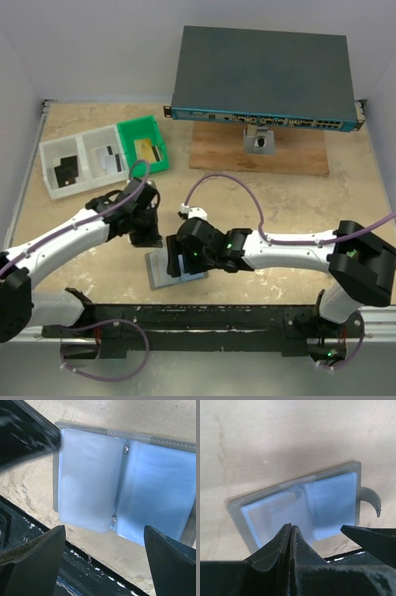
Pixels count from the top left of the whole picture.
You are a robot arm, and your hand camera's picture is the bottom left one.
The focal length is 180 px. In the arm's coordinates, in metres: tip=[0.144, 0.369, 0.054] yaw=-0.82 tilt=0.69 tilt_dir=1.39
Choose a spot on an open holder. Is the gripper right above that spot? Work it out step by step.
Open holder: pixel (134, 490)
Where the gripper would land: (119, 518)
Offset right in the picture ≈ 0.014 m
Offset up in the picture ≈ 0.031 m
Picture right, in the arm's axes = (cos(yaw), sin(yaw)) = (cos(-0.82), sin(-0.82)) = (0.682, -0.731)
Picture up, in the arm's axes = (-sin(yaw), cos(yaw)) = (0.731, 0.682)
Move = offset right × picture right + offset up × picture up = 0.014 × (0.682, -0.731) + 0.031 × (0.731, 0.682) = (0.032, 0.011) m
Target = tip + move = (0.144, 0.369) + (0.032, 0.011) = (0.176, 0.380) m
Length of the move = √(0.032² + 0.011²) = 0.034 m
Lined up (within 0.02 m)? 0.034 ≥ 0.02, so no
